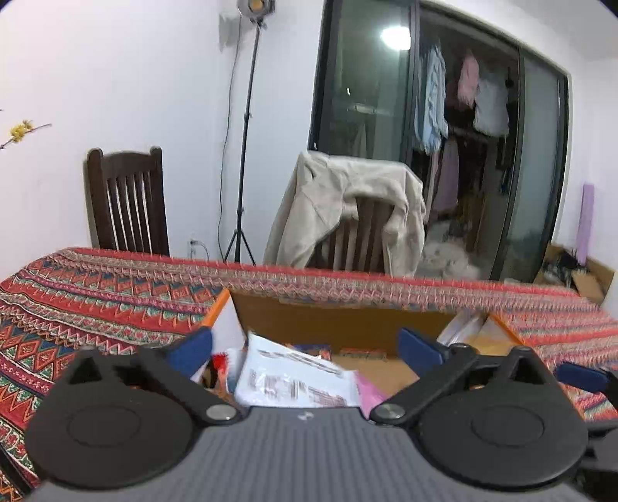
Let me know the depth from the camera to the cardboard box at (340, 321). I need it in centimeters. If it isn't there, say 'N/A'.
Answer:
30.9 cm.
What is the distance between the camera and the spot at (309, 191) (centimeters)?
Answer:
102.0 cm.
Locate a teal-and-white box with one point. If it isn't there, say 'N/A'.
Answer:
N/A
